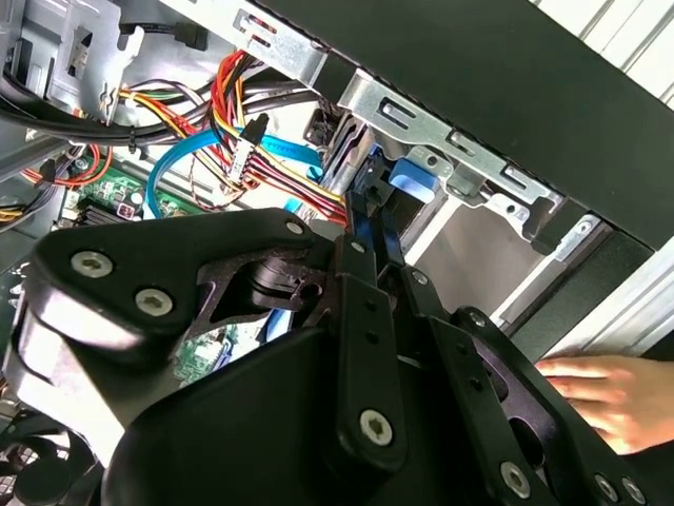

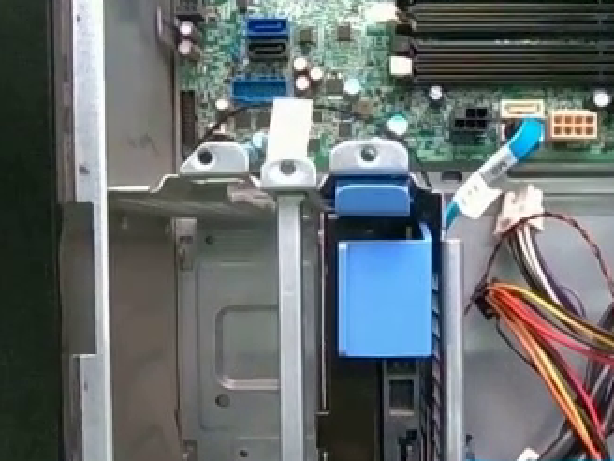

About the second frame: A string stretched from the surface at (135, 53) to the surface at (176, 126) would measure 1.9 inches.
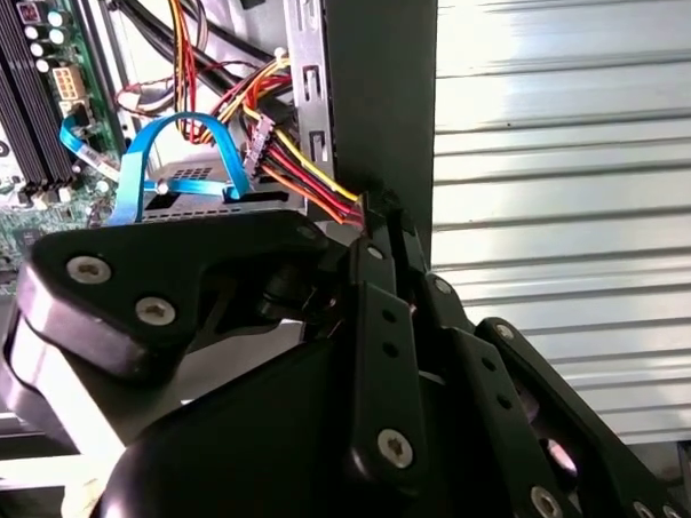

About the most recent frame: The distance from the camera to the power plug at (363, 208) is 5.9 inches.
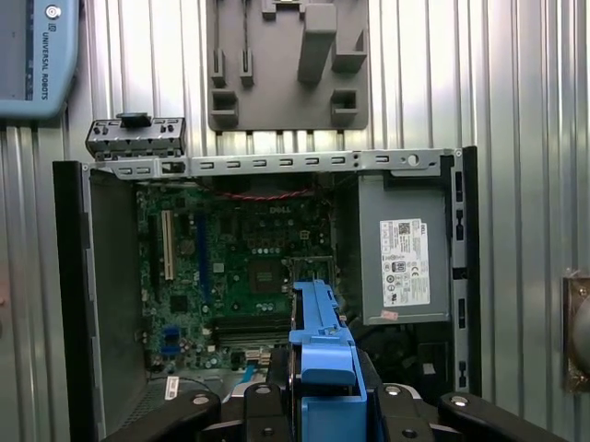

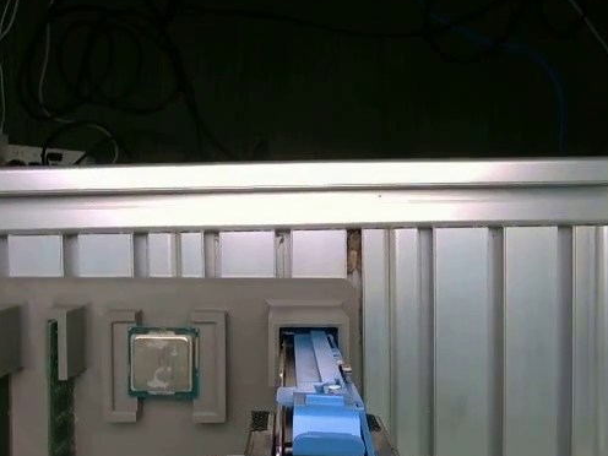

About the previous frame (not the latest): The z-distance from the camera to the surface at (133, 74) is 18.3 inches.
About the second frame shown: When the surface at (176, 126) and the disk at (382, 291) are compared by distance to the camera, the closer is the disk at (382, 291).
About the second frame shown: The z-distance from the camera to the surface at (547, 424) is 12.2 inches.
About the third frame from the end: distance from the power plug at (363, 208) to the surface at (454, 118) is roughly 8.4 inches
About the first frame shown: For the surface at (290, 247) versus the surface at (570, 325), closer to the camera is the surface at (290, 247).
